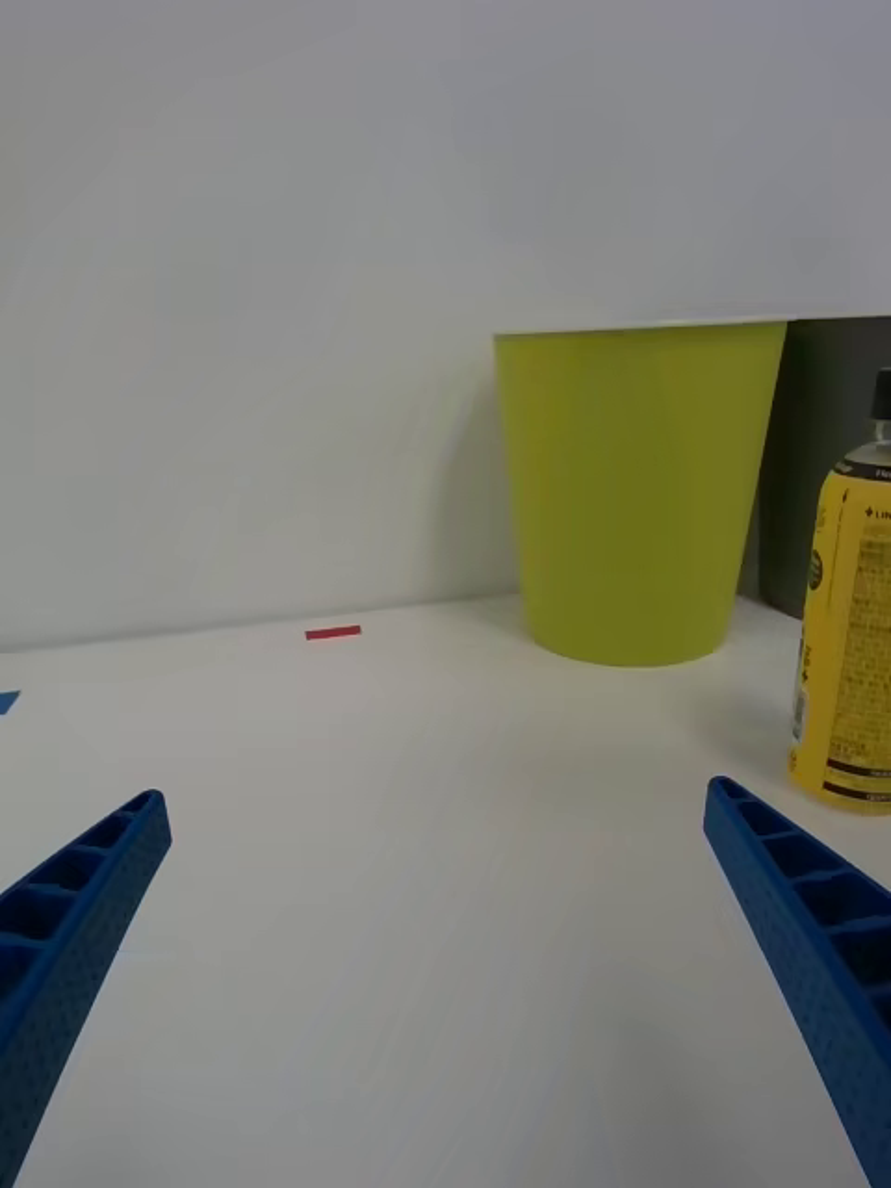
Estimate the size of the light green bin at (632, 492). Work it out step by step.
Real size ≈ 22.5 cm
Opposite edges: (639, 330), (653, 664)
Size in pixels = sqrt((653 - 639)^2 + (664 - 330)^2) = 334 px
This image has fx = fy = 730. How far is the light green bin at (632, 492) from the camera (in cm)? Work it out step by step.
Depth = focal length * real size / size in pixels = 730 * 22.5 / 334 = 49.2 cm
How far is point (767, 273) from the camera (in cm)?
61.8
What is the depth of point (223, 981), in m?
0.269
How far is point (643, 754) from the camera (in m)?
0.410
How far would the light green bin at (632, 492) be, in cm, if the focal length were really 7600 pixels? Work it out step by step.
Depth = focal length * real size / size in pixels = 7600 * 22.5 / 334 = 512.0 cm
